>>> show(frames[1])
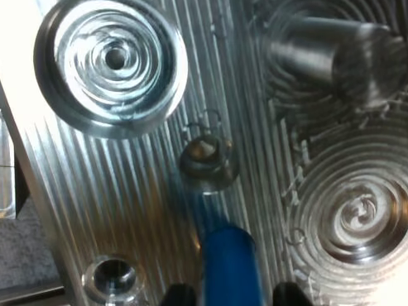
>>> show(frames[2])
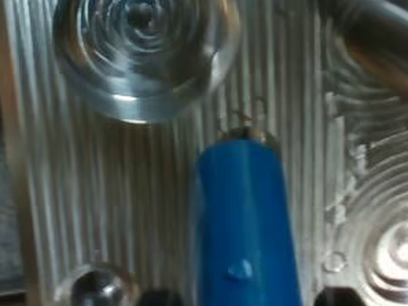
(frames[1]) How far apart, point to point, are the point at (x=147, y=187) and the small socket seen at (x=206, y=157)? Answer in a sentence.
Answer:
The direct distance between the point at (x=147, y=187) and the small socket seen at (x=206, y=157) works out to 0.020m.
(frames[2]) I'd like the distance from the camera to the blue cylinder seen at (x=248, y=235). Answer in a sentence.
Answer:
The camera is separated from the blue cylinder seen at (x=248, y=235) by 0.120m.
